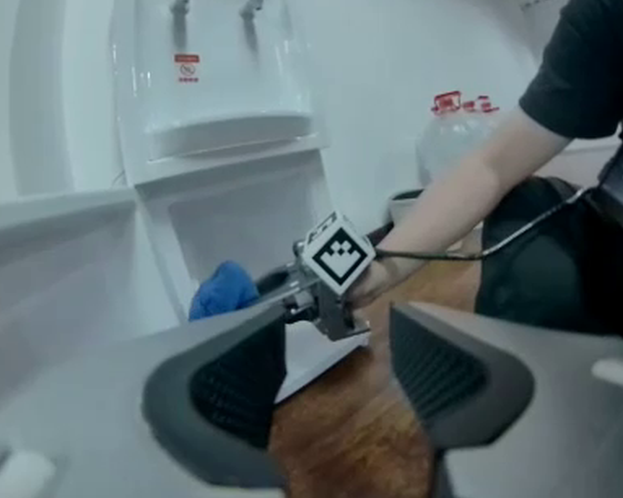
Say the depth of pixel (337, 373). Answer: around 17.0 inches
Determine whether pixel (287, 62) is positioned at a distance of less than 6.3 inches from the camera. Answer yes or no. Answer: no
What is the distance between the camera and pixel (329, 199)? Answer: around 17.6 inches
